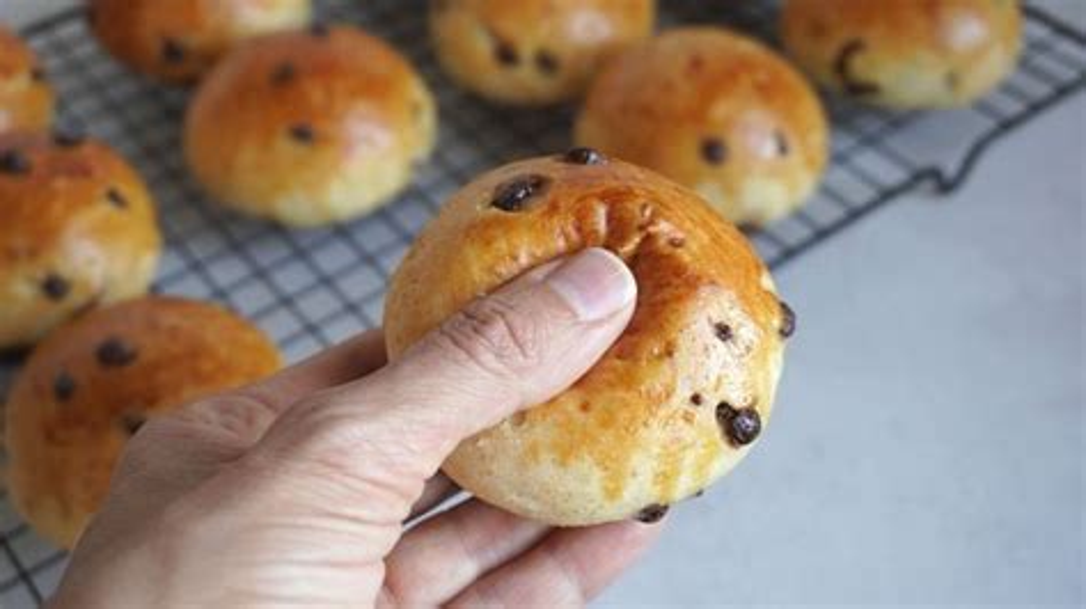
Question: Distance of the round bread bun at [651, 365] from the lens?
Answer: 36.5 centimetres.

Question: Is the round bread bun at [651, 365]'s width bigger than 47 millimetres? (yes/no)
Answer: Yes.

